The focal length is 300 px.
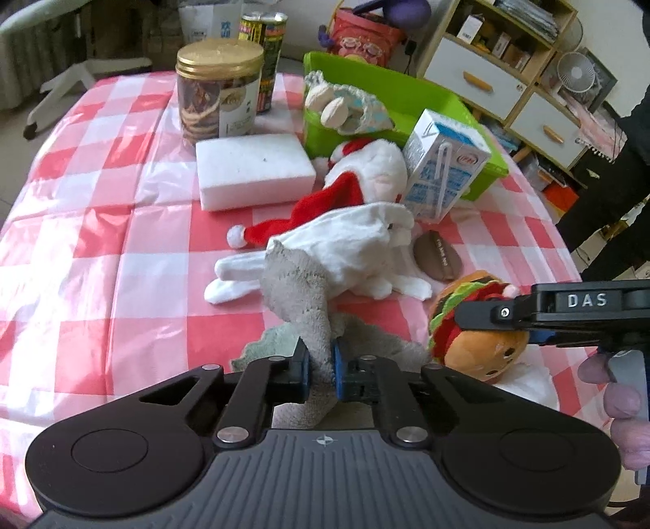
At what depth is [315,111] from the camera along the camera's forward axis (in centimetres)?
20.6

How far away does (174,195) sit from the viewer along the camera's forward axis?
0.806 feet

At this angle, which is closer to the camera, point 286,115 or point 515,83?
point 286,115

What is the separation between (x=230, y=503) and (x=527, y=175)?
4.868ft

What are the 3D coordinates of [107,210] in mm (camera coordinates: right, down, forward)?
(-197, -58, 221)

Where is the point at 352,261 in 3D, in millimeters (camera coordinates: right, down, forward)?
(19, -9, 203)

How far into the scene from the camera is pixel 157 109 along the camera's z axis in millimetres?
303

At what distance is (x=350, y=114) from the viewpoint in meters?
0.220

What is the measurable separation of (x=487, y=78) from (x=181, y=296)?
44.55 inches

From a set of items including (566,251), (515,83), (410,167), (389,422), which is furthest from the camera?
(515,83)

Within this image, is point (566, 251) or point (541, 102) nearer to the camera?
point (566, 251)

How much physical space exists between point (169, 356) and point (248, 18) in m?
0.329

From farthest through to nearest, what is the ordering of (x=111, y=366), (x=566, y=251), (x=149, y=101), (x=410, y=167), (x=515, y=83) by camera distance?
(x=515, y=83), (x=566, y=251), (x=149, y=101), (x=410, y=167), (x=111, y=366)

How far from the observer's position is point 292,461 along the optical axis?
0.168ft

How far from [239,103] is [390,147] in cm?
14.1

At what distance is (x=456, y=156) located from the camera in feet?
0.754

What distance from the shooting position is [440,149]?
22.2 centimetres

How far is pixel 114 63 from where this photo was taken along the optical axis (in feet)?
2.389

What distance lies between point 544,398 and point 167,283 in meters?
0.298

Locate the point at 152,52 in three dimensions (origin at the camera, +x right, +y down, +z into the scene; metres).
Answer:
(-0.721, -0.936, 0.866)

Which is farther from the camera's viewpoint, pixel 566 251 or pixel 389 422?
pixel 566 251

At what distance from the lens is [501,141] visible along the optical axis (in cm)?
100.6

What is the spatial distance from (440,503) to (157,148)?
0.351 m
